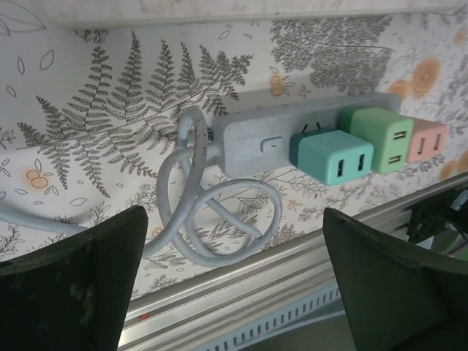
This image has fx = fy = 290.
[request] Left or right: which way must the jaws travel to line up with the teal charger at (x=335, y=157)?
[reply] Right
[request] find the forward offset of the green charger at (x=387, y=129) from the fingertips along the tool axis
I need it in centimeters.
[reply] Around 6.4 centimeters
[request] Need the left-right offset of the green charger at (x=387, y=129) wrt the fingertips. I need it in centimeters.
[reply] Right 10.1 centimeters
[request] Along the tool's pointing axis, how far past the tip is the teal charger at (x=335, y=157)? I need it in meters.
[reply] Around 0.047 meters
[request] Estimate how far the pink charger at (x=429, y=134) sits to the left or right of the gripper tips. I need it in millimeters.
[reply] Right 143 millimeters
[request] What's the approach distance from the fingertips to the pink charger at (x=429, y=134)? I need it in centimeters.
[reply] Around 7.7 centimeters
